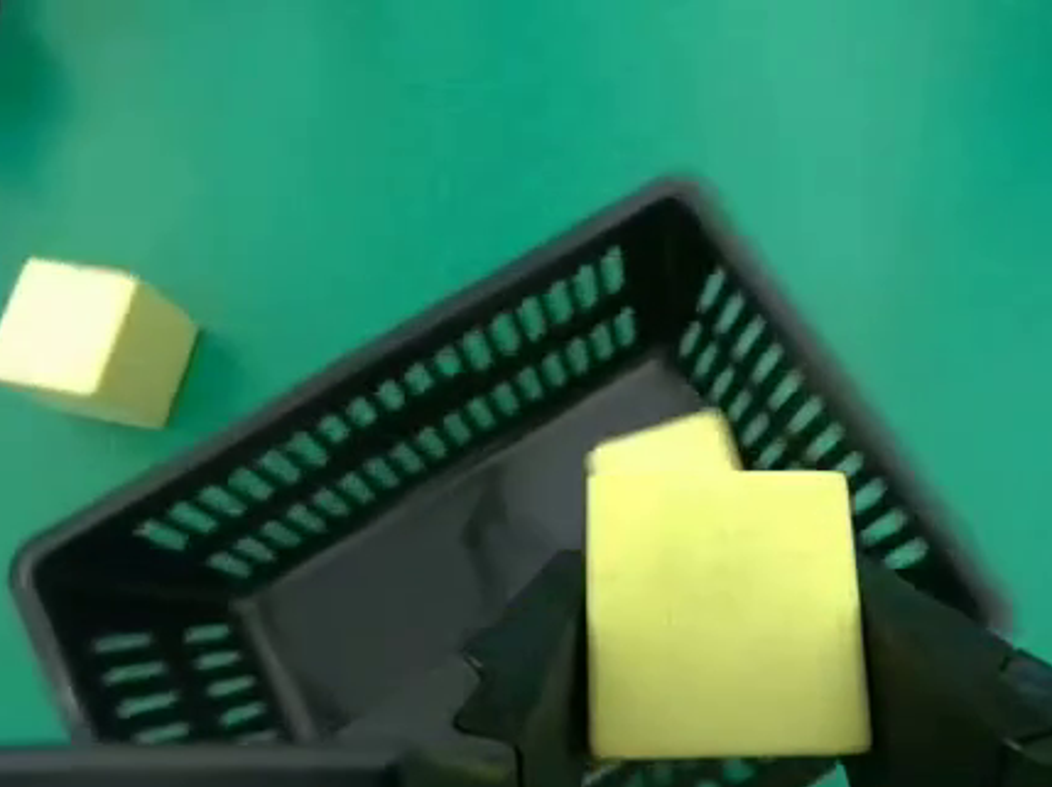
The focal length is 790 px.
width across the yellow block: 30 mm
